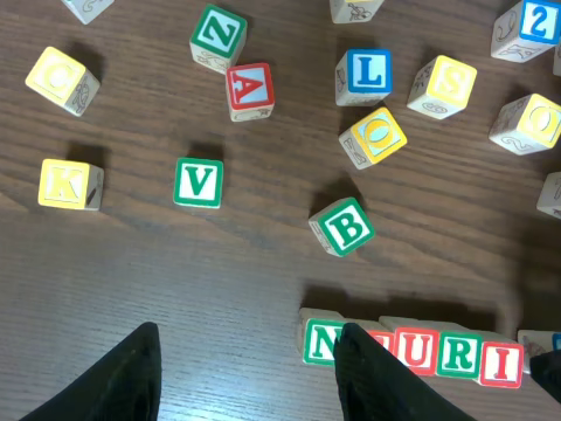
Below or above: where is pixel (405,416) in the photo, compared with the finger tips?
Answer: below
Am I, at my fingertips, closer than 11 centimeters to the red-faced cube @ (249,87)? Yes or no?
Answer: no
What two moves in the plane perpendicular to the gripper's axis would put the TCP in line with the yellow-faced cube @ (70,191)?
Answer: 11.2 centimeters to the left; 2.3 centimeters down
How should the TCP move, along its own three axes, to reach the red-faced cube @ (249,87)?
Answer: 0.3 centimeters to the right; 3.5 centimeters up; 19.0 centimeters forward
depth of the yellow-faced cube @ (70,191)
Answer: approximately 24.2 centimeters
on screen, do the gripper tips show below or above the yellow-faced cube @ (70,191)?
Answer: below
